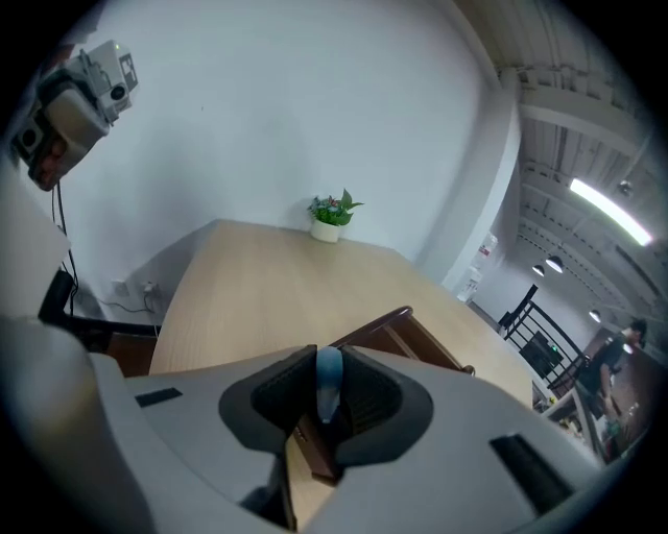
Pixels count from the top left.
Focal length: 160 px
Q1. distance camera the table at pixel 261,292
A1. Depth: 30.4 cm.

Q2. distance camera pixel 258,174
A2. Depth: 52.4 cm.

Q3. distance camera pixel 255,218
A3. Depth: 61.1 cm.

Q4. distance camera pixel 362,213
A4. Depth: 82.2 cm.

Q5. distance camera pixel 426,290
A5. Depth: 61.8 cm.

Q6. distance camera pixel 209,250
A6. Depth: 35.4 cm.

